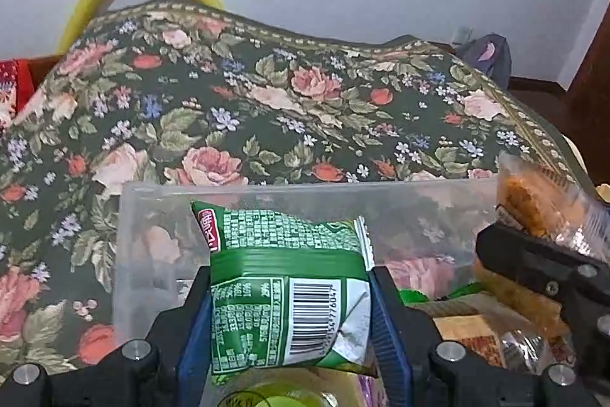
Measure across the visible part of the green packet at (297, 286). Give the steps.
Actual size ≈ 4.4 cm
Opposite edges: (211, 288), (368, 286)
Apparent size = √((368 - 211)² + (288 - 286)²) = 157 px
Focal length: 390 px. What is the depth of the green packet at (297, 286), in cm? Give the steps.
Depth = focal length · actual size / apparent size = 390 · 4.4 / 157 = 10.9 cm
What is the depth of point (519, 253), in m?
0.12
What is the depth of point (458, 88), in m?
0.46
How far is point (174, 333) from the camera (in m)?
0.09
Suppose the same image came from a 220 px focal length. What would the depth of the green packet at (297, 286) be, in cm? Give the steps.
Depth = focal length · actual size / apparent size = 220 · 4.4 / 157 = 6.2 cm
